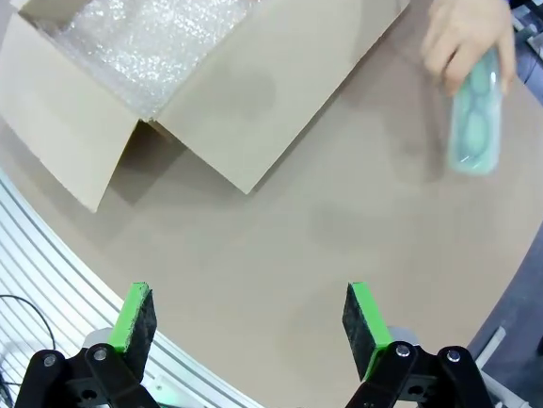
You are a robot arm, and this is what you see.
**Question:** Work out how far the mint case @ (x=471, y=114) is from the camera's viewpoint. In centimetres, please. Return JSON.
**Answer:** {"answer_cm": 30.0}

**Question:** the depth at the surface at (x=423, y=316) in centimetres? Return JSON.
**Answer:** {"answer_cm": 38.5}

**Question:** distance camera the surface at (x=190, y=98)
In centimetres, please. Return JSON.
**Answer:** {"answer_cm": 29.0}

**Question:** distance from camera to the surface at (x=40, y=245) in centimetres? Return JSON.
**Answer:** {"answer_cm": 50.6}

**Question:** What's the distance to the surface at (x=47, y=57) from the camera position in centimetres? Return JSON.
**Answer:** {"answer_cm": 27.5}

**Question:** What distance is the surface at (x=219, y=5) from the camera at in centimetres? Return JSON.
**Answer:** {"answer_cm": 37.6}

